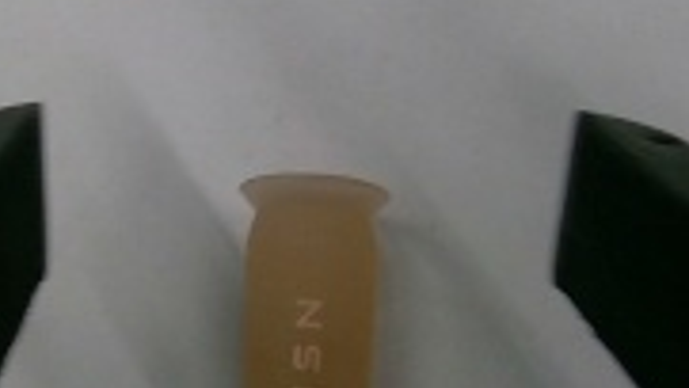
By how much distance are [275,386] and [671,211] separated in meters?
0.05

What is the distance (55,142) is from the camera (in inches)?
5.07

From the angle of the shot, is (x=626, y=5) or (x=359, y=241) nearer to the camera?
(x=359, y=241)

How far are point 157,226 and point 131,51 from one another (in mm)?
30

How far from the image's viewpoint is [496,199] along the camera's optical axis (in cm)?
13.2

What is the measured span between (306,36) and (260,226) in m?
0.04

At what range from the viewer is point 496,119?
135mm

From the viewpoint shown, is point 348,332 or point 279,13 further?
point 279,13

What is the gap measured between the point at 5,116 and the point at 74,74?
4.8 centimetres

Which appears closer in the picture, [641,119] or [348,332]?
[348,332]

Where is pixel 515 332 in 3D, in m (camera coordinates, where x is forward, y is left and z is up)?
(0.126, -0.024, -0.019)

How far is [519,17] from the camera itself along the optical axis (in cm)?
14.0

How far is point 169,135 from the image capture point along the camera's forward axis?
0.13 m

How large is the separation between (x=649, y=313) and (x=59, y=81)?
0.09 metres

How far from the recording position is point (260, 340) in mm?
110

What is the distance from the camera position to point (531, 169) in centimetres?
13.3

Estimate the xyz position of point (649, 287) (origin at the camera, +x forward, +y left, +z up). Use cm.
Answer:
(8.8, -2.9, -0.9)

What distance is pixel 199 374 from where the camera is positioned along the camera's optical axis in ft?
0.40

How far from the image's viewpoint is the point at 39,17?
5.30 inches

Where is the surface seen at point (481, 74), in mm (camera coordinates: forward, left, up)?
(137, -22, 20)
